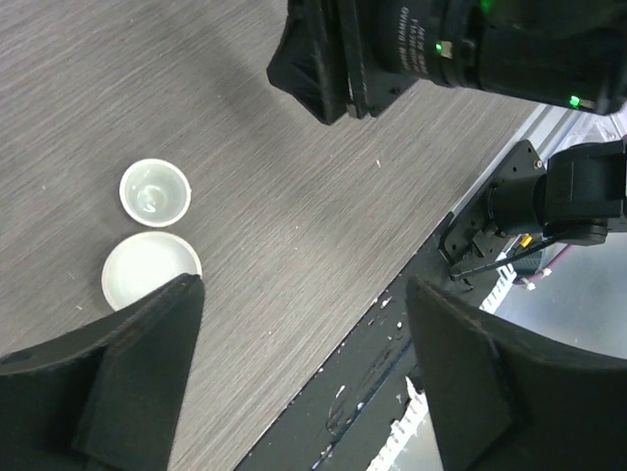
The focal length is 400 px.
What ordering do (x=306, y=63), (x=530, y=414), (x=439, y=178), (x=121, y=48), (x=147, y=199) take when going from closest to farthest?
1. (x=530, y=414)
2. (x=306, y=63)
3. (x=147, y=199)
4. (x=121, y=48)
5. (x=439, y=178)

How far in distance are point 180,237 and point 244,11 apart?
20.5cm

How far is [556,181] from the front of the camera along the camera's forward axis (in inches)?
14.15

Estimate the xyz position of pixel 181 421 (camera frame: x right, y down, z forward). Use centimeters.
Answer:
(-10.1, 14.1, 29.8)

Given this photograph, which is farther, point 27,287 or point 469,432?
point 27,287

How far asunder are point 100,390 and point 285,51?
0.222 metres

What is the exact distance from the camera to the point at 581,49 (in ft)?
0.456

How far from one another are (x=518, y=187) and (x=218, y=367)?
1.143 feet

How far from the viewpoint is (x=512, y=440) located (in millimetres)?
75

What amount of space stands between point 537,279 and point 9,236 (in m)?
0.536

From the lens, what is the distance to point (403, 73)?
0.664ft

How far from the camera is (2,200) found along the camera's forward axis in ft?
0.836

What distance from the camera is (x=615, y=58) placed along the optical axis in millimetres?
135

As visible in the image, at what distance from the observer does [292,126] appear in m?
0.353

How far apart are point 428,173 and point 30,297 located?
369 millimetres

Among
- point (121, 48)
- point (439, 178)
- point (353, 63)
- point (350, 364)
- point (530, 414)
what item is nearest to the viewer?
point (530, 414)

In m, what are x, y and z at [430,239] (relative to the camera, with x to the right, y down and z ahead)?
(0.125, 0.004, 0.418)

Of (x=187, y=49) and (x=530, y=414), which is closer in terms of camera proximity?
(x=530, y=414)

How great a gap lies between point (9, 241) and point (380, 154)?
314 mm

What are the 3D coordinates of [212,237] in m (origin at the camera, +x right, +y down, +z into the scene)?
(-0.081, 0.002, 0.316)

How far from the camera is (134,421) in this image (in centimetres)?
9.3

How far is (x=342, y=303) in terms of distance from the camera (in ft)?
1.205
